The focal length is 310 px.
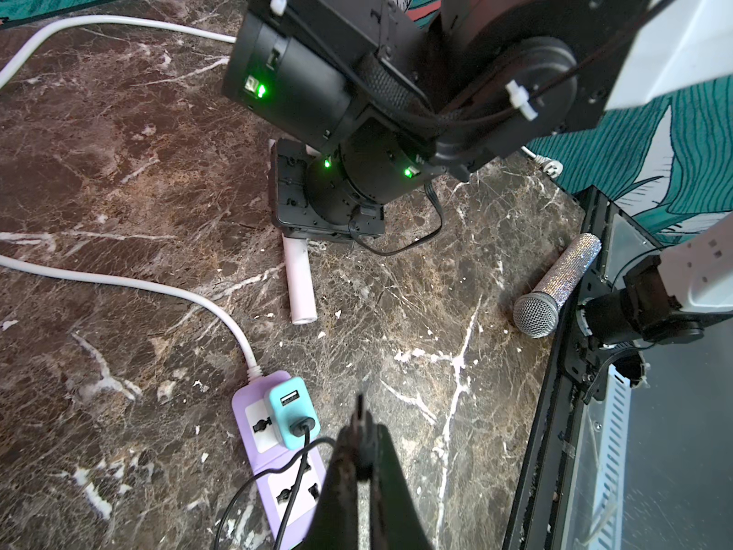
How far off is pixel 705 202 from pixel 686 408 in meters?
0.345

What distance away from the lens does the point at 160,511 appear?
0.752ft

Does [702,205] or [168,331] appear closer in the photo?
[168,331]

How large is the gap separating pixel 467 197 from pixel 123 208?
0.435m

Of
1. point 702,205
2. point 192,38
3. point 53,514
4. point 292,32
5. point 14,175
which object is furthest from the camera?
point 702,205

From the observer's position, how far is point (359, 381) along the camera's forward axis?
12.39 inches

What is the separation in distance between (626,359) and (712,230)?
0.242m

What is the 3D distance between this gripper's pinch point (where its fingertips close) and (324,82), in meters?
0.140

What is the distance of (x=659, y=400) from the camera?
1.494ft

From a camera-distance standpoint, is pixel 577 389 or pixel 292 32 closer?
pixel 292 32

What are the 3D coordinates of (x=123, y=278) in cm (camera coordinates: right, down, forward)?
(-21.4, 0.3, 27.2)

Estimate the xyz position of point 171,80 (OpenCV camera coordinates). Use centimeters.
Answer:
(-23.7, -22.0, 36.7)

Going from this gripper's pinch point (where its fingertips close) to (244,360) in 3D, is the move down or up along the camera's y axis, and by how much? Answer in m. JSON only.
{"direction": "down", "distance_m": 0.025}

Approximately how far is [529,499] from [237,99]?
42.7 centimetres

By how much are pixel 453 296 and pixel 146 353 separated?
0.328 m

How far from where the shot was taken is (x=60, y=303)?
25.2cm

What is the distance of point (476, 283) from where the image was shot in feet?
1.375

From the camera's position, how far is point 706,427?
1.534 ft

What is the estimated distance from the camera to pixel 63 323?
0.813ft

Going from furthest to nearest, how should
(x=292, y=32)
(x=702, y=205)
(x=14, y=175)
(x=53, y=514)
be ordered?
(x=702, y=205)
(x=14, y=175)
(x=53, y=514)
(x=292, y=32)

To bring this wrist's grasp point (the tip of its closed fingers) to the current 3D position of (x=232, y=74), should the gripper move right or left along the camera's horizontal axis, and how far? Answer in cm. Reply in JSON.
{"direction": "left", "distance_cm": 6.0}

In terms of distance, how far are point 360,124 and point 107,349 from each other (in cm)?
26.3

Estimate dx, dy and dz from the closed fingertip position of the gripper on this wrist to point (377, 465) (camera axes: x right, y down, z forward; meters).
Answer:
(0.003, -0.004, -0.019)

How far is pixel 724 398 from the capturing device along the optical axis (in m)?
0.510

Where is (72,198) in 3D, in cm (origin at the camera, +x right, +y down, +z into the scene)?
(-27.2, -6.7, 28.3)

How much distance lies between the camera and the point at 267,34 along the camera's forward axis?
127mm

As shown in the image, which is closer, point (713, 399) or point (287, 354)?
point (287, 354)
